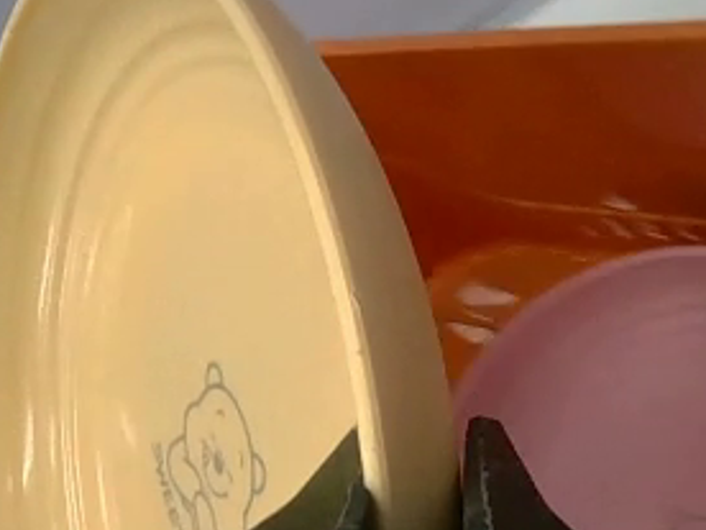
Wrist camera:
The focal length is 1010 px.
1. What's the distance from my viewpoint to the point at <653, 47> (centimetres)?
Estimated at 22.9 cm.
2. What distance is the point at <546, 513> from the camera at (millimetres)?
Maybe 102 mm.
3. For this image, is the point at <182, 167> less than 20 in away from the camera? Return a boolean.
True
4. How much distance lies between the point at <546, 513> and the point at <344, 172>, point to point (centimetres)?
Roughly 4.9 cm in a straight line.
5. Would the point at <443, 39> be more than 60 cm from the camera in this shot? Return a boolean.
False
